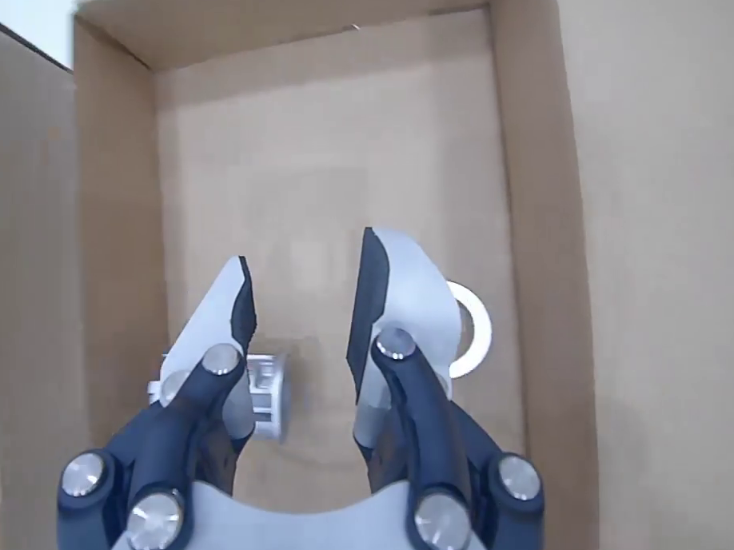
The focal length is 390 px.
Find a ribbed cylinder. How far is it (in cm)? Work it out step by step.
Position in the image: (268, 396)
Endpoints: (266, 355), (274, 438)
Size in the image = √((274 − 266)² + (438 − 355)²) = 83 px
Actual size ≈ 3.8 cm
Depth = focal length × actual size ÷ size in the image = 390 × 3.8 ÷ 83 = 17.9 cm
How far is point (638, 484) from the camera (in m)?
0.118
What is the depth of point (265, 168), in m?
0.221
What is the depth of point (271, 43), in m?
0.215
